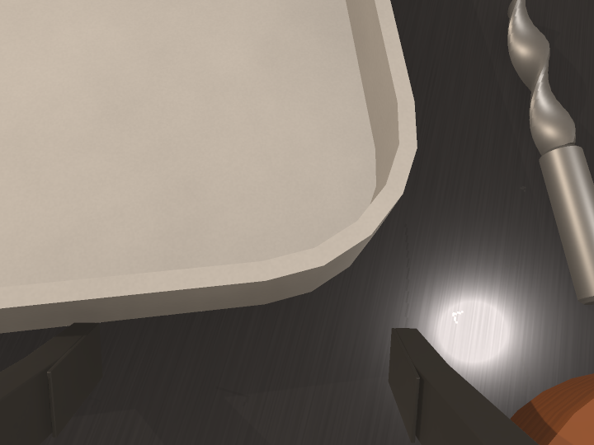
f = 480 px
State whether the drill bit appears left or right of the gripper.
Right.
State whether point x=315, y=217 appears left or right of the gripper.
Right.
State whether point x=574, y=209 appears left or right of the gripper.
Right.
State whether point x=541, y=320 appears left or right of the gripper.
Right.
